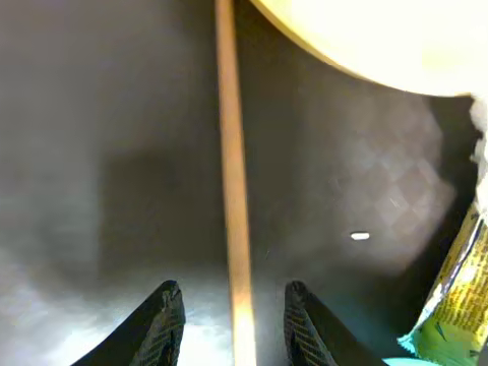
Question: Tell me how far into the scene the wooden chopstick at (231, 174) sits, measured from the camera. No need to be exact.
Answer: 12cm

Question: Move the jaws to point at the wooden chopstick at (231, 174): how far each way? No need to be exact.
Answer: 0cm right and 2cm up

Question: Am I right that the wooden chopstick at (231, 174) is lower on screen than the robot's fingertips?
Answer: no

